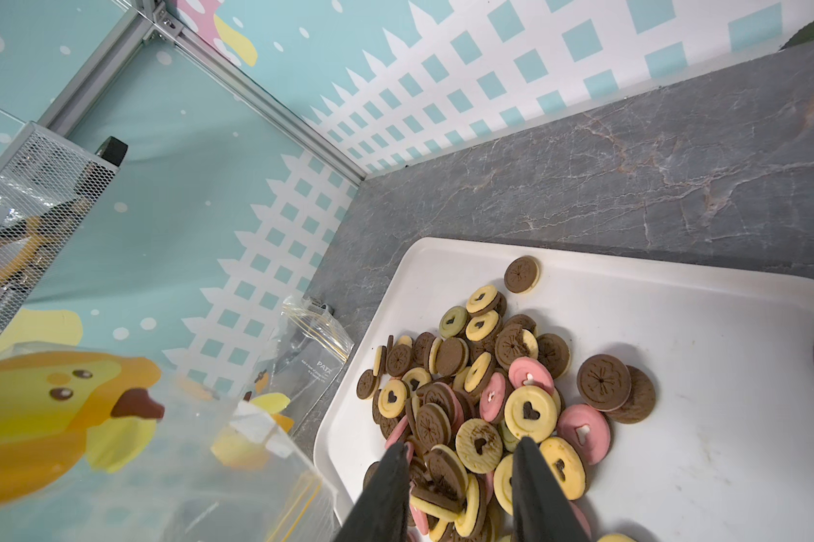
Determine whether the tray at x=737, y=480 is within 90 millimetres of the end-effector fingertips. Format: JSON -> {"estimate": false}
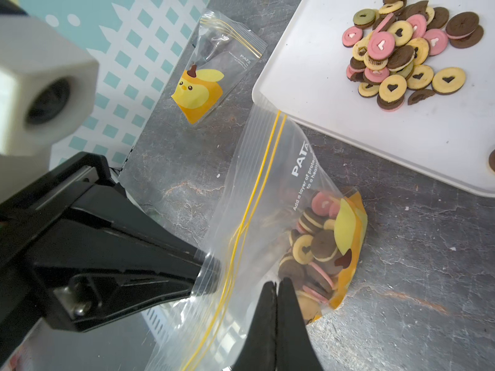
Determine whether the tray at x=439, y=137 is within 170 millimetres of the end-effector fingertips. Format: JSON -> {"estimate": false}
